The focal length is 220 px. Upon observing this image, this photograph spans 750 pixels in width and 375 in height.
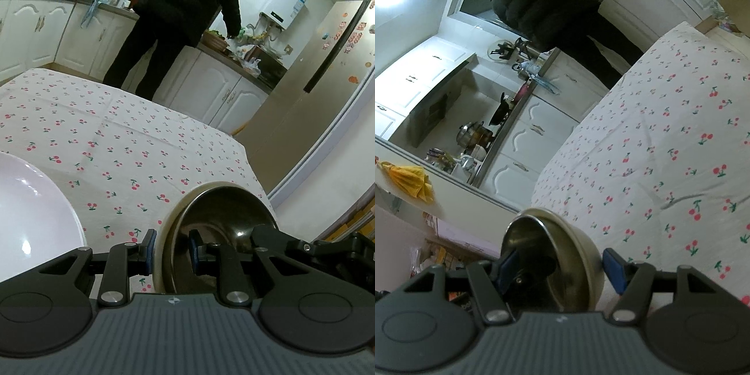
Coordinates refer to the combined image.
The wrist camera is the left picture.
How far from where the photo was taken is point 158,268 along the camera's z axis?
11.3 centimetres

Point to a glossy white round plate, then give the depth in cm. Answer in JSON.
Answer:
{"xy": [6, 225], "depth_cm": 12.2}

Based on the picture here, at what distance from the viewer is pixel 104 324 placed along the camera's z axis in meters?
0.047

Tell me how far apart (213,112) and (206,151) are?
4.331ft

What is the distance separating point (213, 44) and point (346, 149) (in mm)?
1283

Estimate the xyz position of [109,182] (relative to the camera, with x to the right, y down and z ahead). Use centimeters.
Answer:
(-8.7, -0.5, 22.9)

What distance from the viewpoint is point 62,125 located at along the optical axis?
0.251 metres

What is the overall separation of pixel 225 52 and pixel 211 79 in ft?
0.827

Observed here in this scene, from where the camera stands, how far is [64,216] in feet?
0.446

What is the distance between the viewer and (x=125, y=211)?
0.214 meters

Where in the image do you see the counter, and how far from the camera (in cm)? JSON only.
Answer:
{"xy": [119, 138], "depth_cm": 29.6}

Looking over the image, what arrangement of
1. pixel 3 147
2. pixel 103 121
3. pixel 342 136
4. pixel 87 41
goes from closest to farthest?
pixel 3 147 < pixel 103 121 < pixel 342 136 < pixel 87 41

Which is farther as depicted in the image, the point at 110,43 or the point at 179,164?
the point at 110,43

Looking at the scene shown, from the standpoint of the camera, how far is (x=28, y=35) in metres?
0.781

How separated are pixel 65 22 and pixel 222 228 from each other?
5.947ft

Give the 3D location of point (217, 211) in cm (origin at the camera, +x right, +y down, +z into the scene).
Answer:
(2.4, 2.0, 17.3)

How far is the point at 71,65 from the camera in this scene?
1317mm

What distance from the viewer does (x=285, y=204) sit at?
0.613 meters

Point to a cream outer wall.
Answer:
(165,240)

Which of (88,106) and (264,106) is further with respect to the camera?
(264,106)
